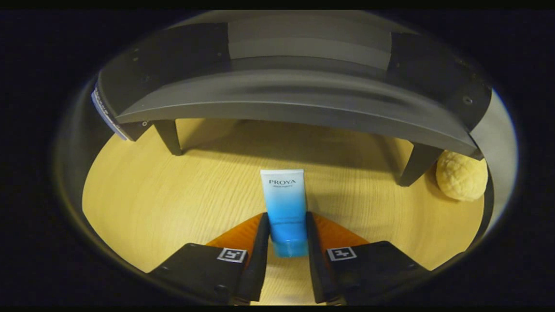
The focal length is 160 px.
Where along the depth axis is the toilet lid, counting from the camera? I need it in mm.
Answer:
Not in the image
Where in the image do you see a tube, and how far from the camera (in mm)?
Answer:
(284, 208), 125 millimeters
